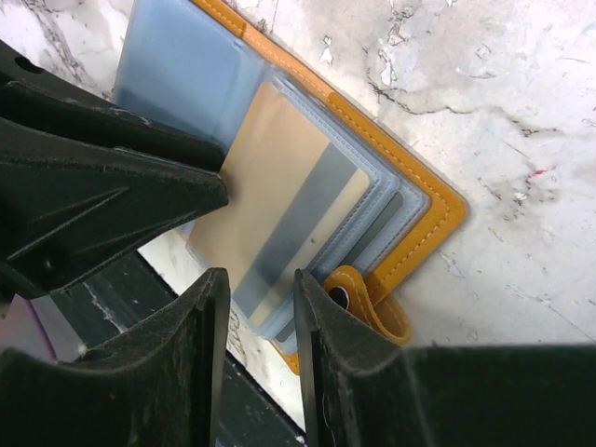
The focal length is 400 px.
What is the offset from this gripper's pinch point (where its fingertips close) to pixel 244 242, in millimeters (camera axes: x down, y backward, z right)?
(-12, -18, -8)

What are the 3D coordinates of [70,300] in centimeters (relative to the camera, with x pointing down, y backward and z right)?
(6.2, -31.2, -18.3)

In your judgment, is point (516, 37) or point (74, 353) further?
point (74, 353)

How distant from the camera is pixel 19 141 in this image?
0.372ft

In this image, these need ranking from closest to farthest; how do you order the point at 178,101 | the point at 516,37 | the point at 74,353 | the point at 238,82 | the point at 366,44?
the point at 516,37
the point at 366,44
the point at 238,82
the point at 178,101
the point at 74,353

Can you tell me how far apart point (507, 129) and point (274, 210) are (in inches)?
3.15

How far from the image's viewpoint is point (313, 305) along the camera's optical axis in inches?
4.05

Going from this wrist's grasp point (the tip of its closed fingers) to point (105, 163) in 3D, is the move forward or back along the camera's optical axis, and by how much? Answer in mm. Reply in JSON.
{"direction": "back", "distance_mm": 21}

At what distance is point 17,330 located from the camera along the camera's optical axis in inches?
16.15

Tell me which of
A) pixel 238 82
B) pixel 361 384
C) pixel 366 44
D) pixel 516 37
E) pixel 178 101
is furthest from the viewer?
pixel 178 101

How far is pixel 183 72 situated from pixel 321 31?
0.218 ft

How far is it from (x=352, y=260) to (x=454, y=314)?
37mm

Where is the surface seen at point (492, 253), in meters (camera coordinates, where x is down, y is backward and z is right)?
(0.009, -0.121, 0.057)

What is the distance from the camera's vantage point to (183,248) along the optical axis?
209 millimetres

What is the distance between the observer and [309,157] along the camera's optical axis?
0.140 m

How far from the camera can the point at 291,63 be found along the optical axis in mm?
144

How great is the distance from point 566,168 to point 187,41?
142mm

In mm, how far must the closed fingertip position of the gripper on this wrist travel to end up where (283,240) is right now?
17

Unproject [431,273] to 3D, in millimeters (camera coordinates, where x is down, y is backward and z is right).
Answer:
(16, -134, 43)

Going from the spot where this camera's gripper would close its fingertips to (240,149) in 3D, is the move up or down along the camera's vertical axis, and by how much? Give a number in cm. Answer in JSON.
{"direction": "up", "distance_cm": 4.9}

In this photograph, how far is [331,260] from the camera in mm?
145

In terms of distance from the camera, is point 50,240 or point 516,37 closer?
point 516,37

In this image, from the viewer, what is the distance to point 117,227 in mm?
144

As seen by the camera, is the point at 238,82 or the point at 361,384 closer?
the point at 361,384

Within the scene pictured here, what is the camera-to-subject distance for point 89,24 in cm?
21.4

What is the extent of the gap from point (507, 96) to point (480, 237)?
40mm

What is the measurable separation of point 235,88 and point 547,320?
13.0cm
